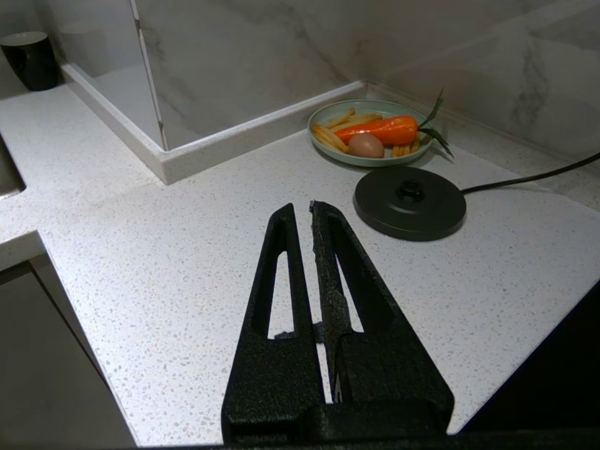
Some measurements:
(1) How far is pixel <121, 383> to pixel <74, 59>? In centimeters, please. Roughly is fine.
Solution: 67 centimeters
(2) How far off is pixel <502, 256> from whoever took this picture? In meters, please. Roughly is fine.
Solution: 0.47 meters
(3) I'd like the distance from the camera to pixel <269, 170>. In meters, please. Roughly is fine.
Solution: 0.60 meters
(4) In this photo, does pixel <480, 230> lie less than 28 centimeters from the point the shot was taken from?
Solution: no
